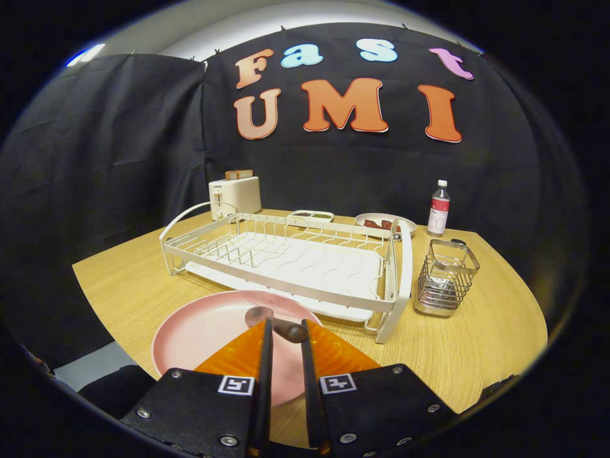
Input: Which one is closer up, the spot at (230,348) or the spot at (373,245)?
Output: The spot at (230,348).
Input: The spot at (383,182) is how far from the spot at (133,301) (centimetres)?
Output: 83.3 centimeters.
Input: Report the depth value at the spot at (133,301). Report lengths in centimetres.
Output: 23.9 centimeters.
Input: distance camera the spot at (261,226)
Report lengths in centimetres.
Output: 62.2 centimeters.
Input: distance camera the spot at (383,182)
Report lengths in centimetres.
Output: 72.8 centimeters.
